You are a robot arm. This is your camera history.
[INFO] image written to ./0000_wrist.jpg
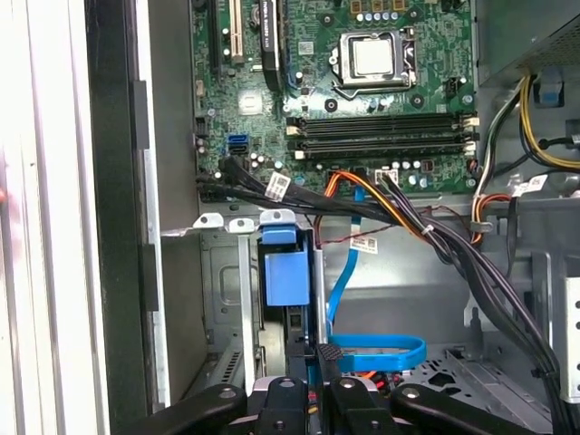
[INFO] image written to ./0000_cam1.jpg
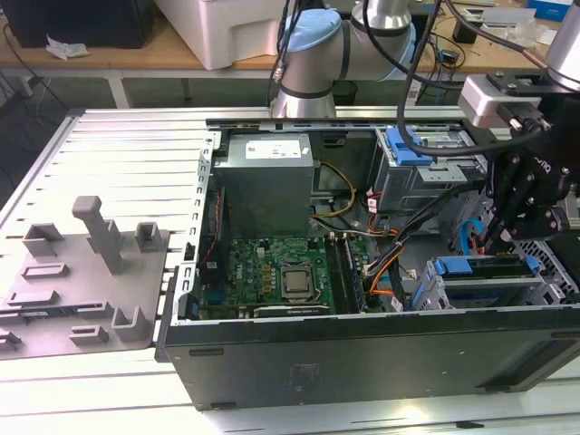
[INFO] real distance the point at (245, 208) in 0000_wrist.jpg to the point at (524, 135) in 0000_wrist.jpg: 0.243 metres
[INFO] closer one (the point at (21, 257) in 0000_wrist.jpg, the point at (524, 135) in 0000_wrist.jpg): The point at (524, 135) in 0000_wrist.jpg
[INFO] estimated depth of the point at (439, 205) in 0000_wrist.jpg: 0.320 metres
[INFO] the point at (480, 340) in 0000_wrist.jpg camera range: 0.332 metres
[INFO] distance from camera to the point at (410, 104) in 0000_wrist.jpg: 0.313 metres
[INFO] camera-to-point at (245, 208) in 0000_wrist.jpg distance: 0.330 metres
